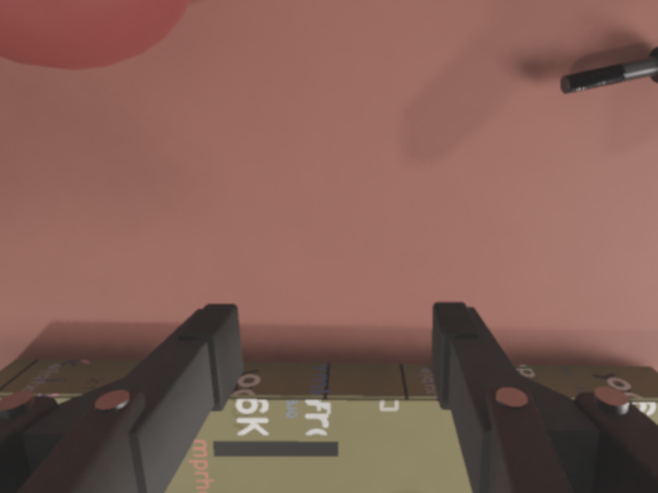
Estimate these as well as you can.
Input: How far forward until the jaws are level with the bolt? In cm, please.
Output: 4.4
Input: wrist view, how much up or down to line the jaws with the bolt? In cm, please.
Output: up: 6.8
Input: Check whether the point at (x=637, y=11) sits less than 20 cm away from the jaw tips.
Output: Yes
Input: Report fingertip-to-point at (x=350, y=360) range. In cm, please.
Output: 6.3
